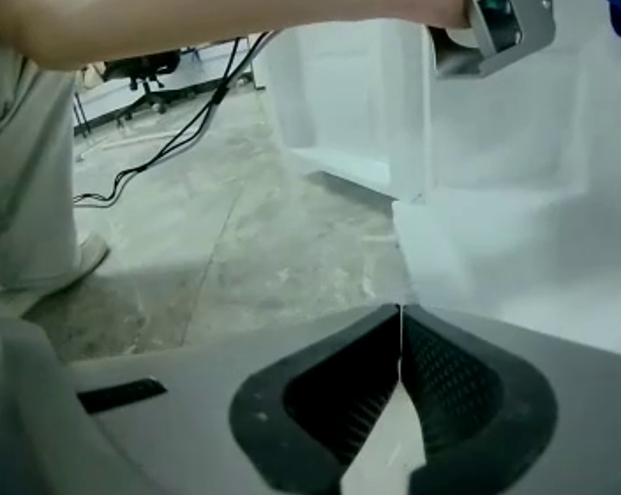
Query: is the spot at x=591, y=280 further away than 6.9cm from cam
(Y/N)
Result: Y
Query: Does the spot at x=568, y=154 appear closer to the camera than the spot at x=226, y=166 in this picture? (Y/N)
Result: Y
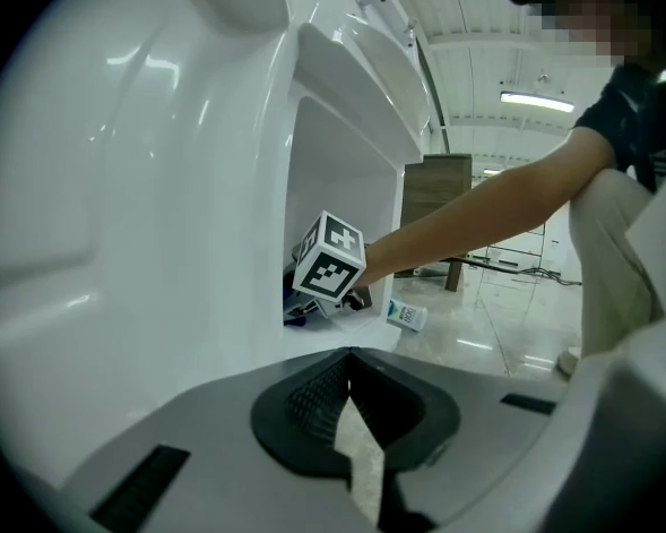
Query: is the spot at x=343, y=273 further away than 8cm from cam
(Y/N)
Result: Y
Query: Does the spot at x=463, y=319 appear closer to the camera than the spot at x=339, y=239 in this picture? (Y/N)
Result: N
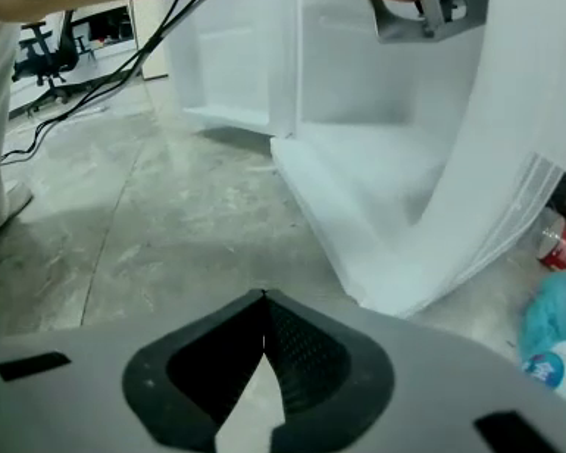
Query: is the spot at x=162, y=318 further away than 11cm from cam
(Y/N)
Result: Y
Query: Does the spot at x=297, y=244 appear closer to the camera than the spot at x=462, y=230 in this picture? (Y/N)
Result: N
